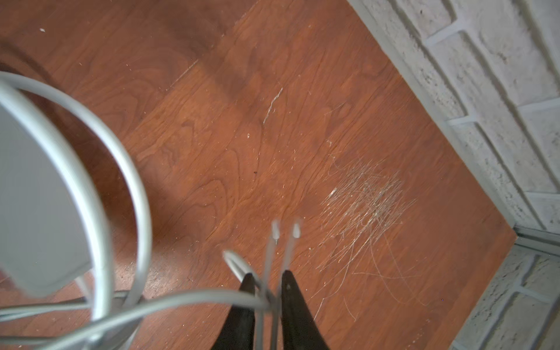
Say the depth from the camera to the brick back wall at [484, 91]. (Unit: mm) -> 284 millimetres
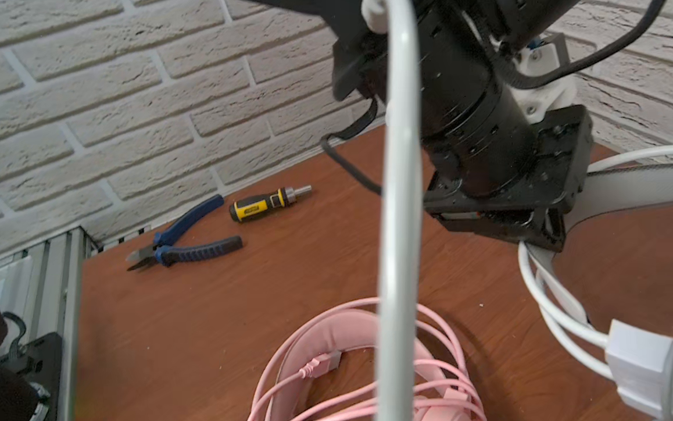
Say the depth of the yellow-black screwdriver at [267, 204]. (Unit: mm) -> 574 millimetres
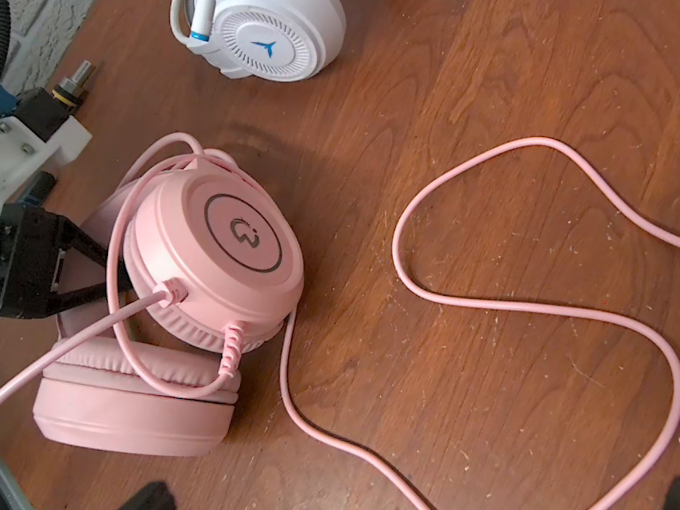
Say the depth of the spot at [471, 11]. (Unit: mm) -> 315 millimetres
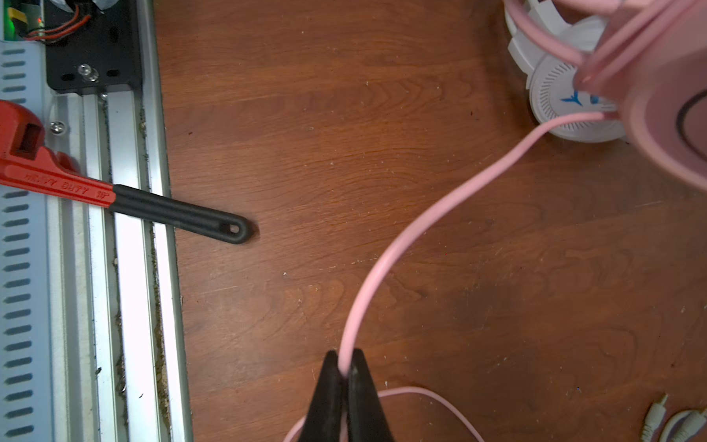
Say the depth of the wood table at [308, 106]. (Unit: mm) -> 254 millimetres
